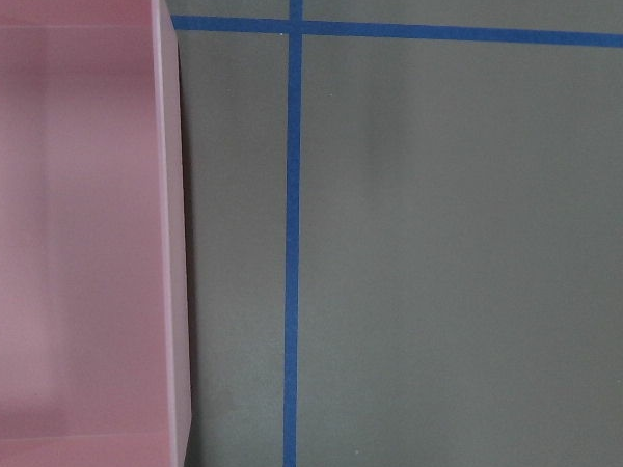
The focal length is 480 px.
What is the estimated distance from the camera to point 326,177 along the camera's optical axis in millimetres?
366

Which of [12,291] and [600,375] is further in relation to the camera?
[600,375]

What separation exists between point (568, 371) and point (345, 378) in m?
0.184

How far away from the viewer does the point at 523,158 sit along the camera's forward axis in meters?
0.377

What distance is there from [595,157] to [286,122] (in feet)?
0.810

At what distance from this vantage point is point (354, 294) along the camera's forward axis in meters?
0.376

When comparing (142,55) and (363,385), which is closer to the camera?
(142,55)

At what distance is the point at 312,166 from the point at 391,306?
12.6cm

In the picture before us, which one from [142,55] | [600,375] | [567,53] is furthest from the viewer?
[600,375]

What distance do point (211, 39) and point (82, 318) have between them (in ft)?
0.745

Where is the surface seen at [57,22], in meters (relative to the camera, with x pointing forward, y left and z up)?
(0.334, 0.179, 0.149)

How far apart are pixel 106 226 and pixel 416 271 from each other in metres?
0.238

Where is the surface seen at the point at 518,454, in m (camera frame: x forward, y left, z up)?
(0.398, -0.171, -0.182)

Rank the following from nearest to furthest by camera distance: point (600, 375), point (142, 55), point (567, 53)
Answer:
point (142, 55) → point (567, 53) → point (600, 375)

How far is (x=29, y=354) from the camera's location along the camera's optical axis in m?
0.357

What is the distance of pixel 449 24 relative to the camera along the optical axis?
0.364 m

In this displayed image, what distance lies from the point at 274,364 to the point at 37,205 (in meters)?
0.212

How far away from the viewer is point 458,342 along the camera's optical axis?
38.6 centimetres

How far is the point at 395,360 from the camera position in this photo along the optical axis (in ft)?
1.256

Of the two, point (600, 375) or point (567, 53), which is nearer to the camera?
point (567, 53)

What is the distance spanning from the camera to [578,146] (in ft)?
1.246

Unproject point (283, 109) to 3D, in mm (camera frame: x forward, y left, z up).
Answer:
(359, 21, 93)

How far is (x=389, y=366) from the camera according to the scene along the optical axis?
383 mm
